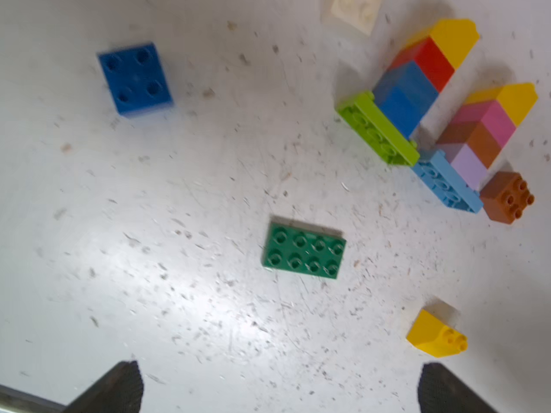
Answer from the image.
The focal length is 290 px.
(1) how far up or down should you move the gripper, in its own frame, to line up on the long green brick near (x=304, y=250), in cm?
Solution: In the gripper's frame, the vertical correction needed to align with the long green brick near (x=304, y=250) is 3.5 centimetres down.
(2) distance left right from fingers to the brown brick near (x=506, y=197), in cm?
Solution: The TCP must translate sideways to align with the brown brick near (x=506, y=197), by 19.2 centimetres to the right.
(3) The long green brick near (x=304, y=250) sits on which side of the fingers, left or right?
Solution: In this image, the long green brick near (x=304, y=250) sits on the gripper's right.
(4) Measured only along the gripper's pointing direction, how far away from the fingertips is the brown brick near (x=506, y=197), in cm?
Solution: For the fingertips to be even with the brown brick near (x=506, y=197), the arm must advance 16.2 centimetres.
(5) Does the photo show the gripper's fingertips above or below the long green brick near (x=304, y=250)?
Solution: The gripper's fingertips appear below the long green brick near (x=304, y=250) in the photo.
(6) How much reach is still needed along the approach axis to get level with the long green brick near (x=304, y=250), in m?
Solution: Depth-wise, along the approach, the long green brick near (x=304, y=250) lies in front of the fingers by 0.124 metres.
